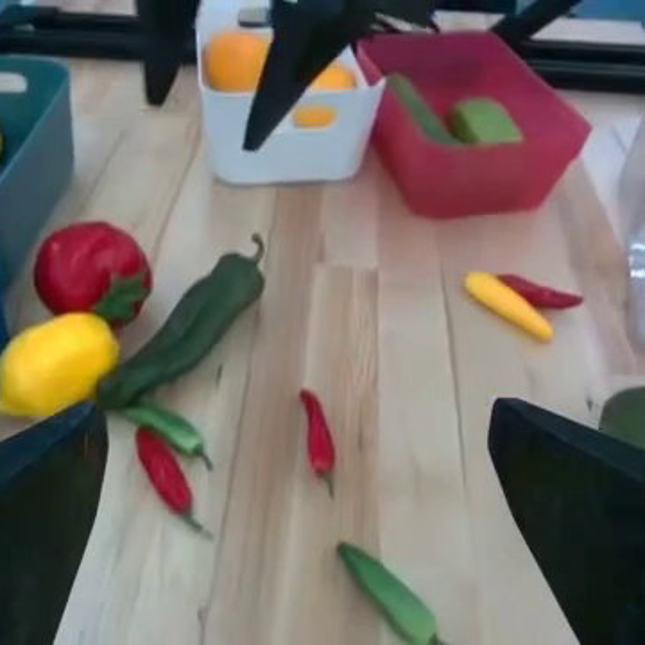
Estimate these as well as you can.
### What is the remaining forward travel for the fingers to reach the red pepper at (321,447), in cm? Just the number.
16.7

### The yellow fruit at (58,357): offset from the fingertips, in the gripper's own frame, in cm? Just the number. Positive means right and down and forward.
(-10.8, 6.1, 18.1)

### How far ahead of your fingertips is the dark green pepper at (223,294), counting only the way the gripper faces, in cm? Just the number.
23.8

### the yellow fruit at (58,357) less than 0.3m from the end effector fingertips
Yes

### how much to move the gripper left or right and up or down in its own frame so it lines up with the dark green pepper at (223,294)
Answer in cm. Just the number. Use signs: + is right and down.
(-2.5, 4.4)

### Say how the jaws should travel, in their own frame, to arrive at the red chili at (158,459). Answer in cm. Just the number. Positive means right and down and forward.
(-5.5, 10.9, 15.9)

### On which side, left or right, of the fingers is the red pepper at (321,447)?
right

